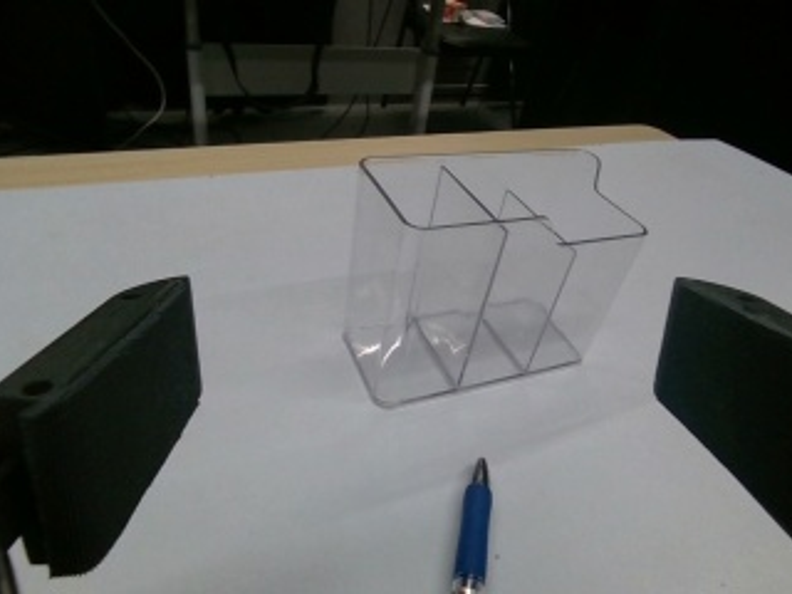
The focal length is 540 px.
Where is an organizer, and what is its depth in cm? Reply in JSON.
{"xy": [496, 246], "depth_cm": 21.3}
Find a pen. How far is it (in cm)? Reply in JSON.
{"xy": [471, 550], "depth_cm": 19.8}
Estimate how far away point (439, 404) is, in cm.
26.5
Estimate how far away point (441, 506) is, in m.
0.222
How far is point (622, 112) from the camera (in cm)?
137.2
